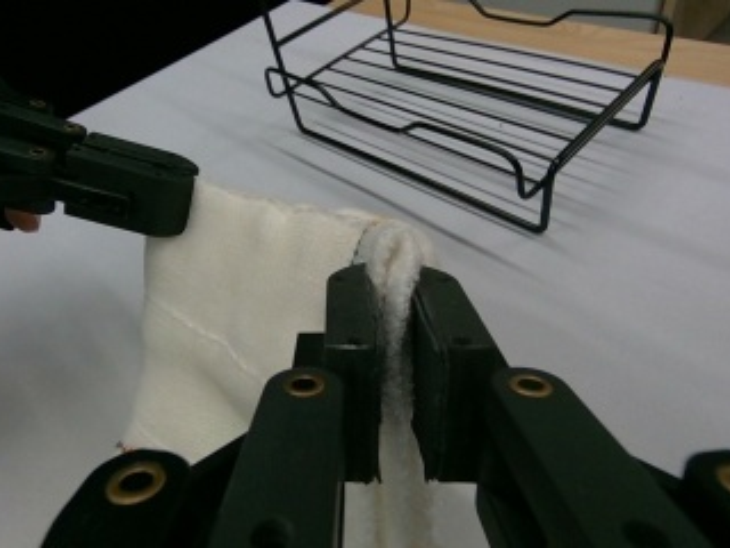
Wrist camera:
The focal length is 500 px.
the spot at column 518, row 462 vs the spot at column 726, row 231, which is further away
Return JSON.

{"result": "spot at column 726, row 231"}

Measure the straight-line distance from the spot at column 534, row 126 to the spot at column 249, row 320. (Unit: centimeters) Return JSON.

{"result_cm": 24.1}

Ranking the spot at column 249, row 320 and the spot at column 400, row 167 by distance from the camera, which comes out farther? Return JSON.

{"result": "spot at column 400, row 167"}

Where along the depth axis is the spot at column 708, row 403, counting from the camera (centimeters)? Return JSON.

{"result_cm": 18.7}

